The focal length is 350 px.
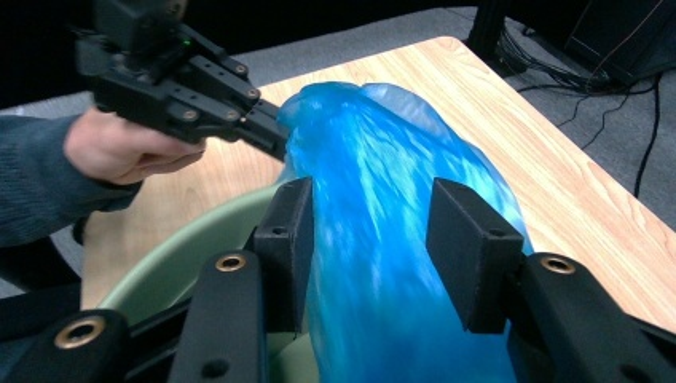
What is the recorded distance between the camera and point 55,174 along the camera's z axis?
0.833 ft

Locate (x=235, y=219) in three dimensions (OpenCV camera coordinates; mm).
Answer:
(-51, 14, 174)

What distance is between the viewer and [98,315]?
0.189 ft

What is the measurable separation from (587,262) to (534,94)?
130.0 centimetres

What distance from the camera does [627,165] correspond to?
1.20 meters

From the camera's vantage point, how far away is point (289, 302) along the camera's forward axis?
7.5 centimetres

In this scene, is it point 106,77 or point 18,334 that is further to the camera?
point 18,334

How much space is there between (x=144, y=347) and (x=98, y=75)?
18.3 centimetres

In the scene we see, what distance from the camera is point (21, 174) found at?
0.838ft

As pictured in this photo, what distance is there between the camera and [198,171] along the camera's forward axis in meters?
0.45

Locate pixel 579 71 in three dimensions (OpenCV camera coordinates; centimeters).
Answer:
(100.3, -49.8, 142.5)

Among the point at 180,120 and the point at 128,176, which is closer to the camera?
the point at 180,120

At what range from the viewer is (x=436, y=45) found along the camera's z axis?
0.59 metres

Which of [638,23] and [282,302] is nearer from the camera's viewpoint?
[282,302]

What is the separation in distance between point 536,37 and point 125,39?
183.1 cm

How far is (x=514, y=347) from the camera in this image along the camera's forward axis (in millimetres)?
70

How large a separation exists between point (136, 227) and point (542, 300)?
43.4 cm

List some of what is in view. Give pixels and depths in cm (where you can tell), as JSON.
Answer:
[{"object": "bin", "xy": [184, 256], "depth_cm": 16.7}, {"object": "bag", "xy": [391, 240]}]
